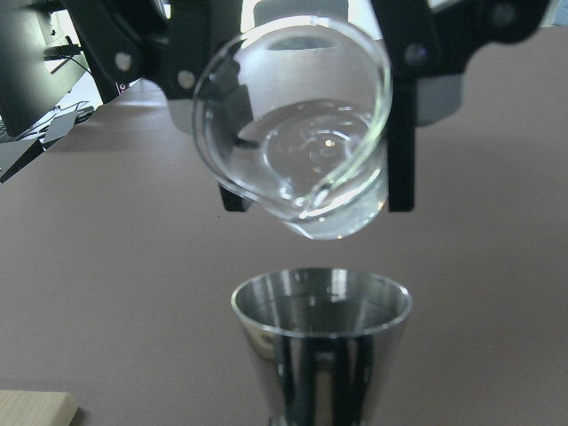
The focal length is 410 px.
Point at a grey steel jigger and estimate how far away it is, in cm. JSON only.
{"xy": [324, 327], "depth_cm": 14.3}
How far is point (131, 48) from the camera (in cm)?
10.6
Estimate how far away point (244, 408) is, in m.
0.26
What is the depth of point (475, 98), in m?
0.66
